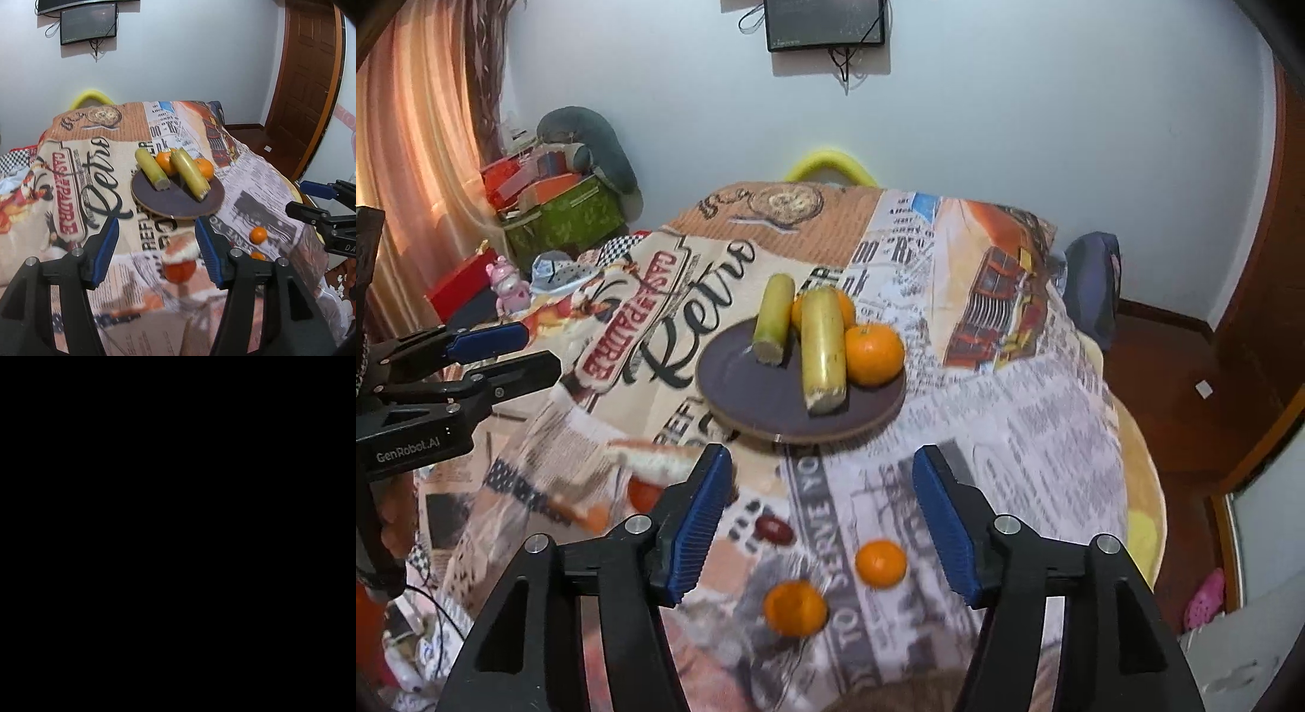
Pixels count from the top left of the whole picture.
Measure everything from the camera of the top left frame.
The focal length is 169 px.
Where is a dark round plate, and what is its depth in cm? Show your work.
Location: (174, 203)
Opposite edges: (131, 192), (224, 199)
Size in the image = sqrt((224 - 131)^2 + (199 - 192)^2) = 93 px
True size ≈ 17.9 cm
Depth = focal length * true size / size in the image = 169 * 17.9 / 93 = 32.5 cm
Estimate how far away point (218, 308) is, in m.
0.17
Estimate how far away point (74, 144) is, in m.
0.43
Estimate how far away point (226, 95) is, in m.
1.52
